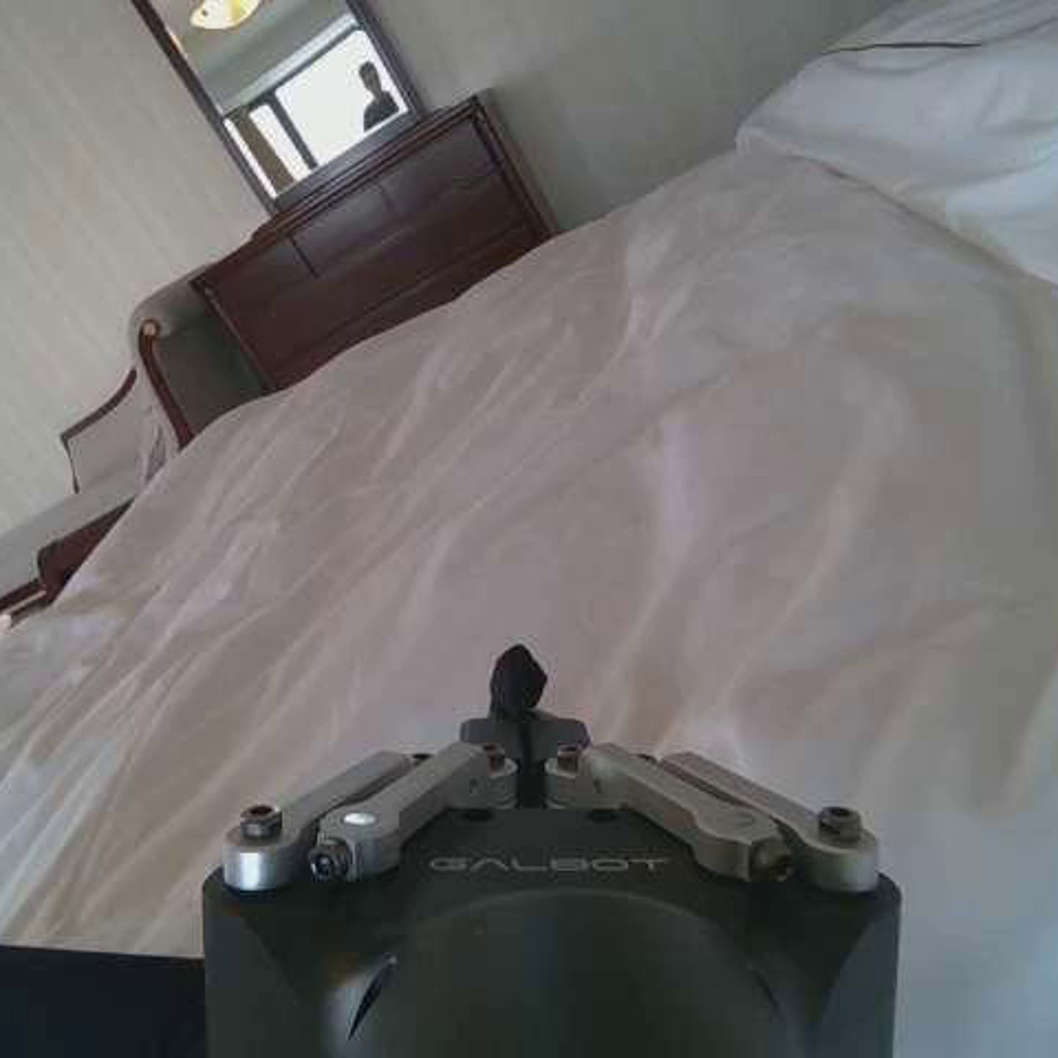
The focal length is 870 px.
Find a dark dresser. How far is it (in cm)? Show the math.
Location: (435, 210)
Endpoints: (236, 336), (511, 161)
Apparent span = √((511 − 236)² + (336 − 161)²) = 326 px
True span ≈ 111.7 cm
Depth = focal length × true span / apparent span = 870 × 111.7 / 326 = 298.1 cm
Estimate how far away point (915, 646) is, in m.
0.314
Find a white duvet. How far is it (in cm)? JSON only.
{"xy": [818, 490], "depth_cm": 43.0}
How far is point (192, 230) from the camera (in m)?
3.333
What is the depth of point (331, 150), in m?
3.123
